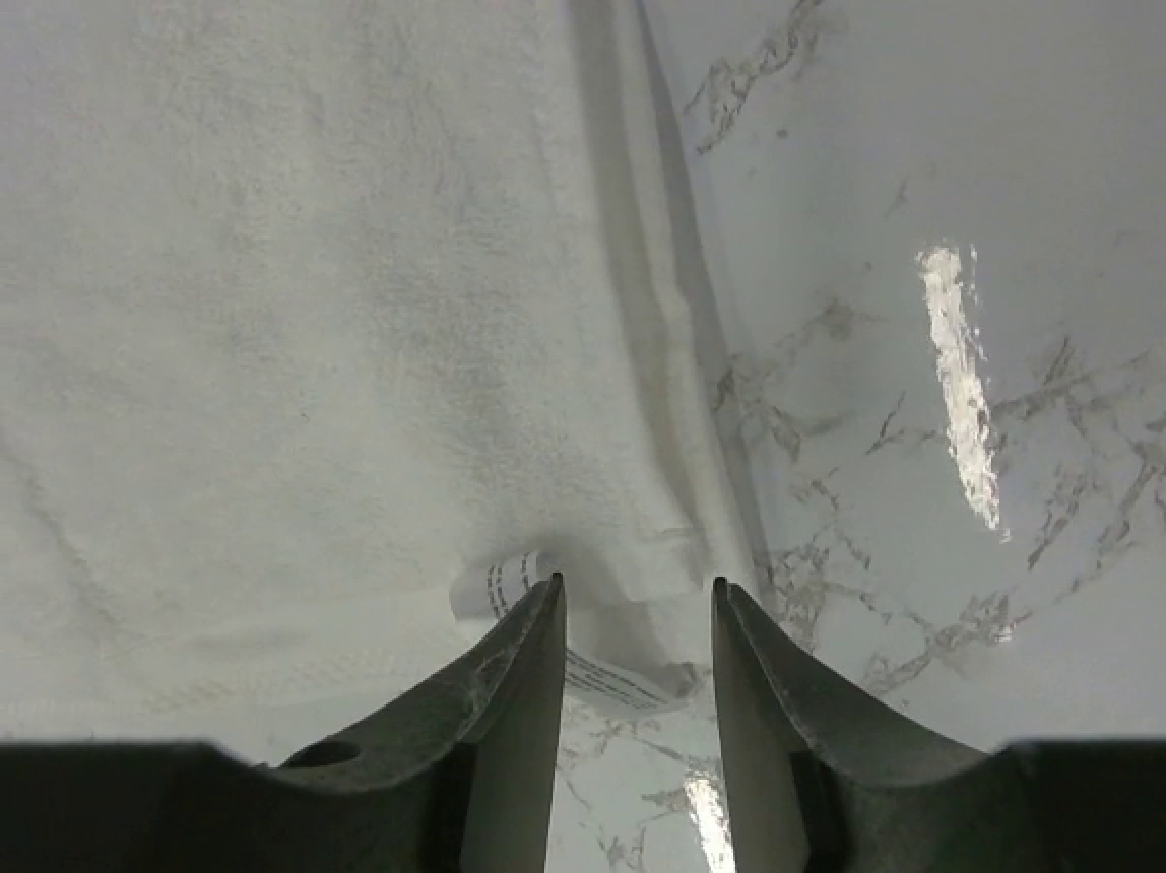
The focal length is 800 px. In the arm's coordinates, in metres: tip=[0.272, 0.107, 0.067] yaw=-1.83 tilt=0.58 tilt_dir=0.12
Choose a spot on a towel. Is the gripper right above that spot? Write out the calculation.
Towel: pixel (346, 319)
Where the gripper would land: (686, 508)
Gap right in the image ~ -0.088 m
Gap up in the image ~ 0.044 m
Image right, in the arm's axes = (cos(yaw), sin(yaw)) = (cos(-1.83), sin(-1.83)) = (-0.256, -0.967)
Image up, in the arm's axes = (-sin(yaw), cos(yaw)) = (0.967, -0.256)
Move = gap right * image right + gap up * image up = -0.088 * (-0.256, -0.967) + 0.044 * (0.967, -0.256) = (0.065, 0.074) m
Goal = tip + move = (0.272, 0.107) + (0.065, 0.074) = (0.337, 0.181) m
Distance to move = sqrt(0.065**2 + 0.074**2) = 0.098 m
Lined up (within 0.02 m)? 0.098 >= 0.02, so no
